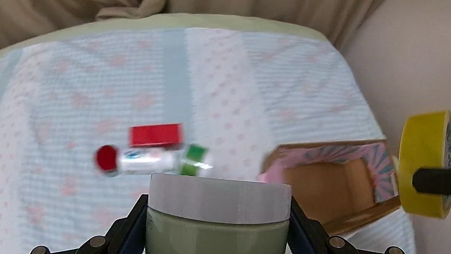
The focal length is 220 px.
Operator: If a laser dot intended for the pale lid fell on the red cap located at (106, 157), would the dot be off to the left or right of where it should be?
Robot: left
Operator: Is it a mistake to think the pale lid is smaller in real life than the red box located at (161, 134)?
Robot: no
Operator: For the longest reach from an image edge to the red cap located at (106, 157), should the arm enter from the right or left edge?
Robot: right
Operator: If a list named the red box located at (161, 134) as the compact one and the pale lid as the bulky one, would the list contain an error?
Robot: yes
Operator: If they were exactly equal in size, which would fill more of the frame: the pale lid or the red cap located at (106, 157)?
Robot: the pale lid
Operator: Which would a tape measure from the camera show a bigger reading for, the red cap located at (106, 157) or the pale lid?
Robot: the red cap
